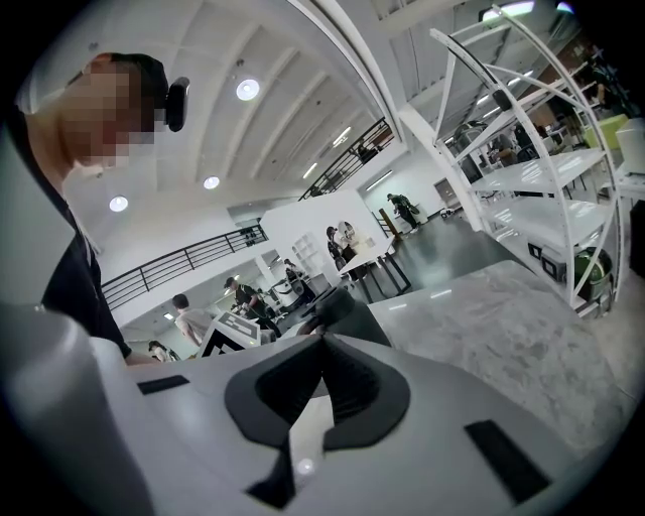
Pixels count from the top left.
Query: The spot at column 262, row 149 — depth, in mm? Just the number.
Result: 5340
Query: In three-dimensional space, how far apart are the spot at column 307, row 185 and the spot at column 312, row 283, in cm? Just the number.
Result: 684.2
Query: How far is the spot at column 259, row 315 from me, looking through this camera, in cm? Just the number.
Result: 247.3
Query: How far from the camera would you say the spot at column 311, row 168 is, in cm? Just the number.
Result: 793.6
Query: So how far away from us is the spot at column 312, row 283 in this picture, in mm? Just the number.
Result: 4621
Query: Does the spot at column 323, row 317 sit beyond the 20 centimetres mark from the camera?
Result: yes
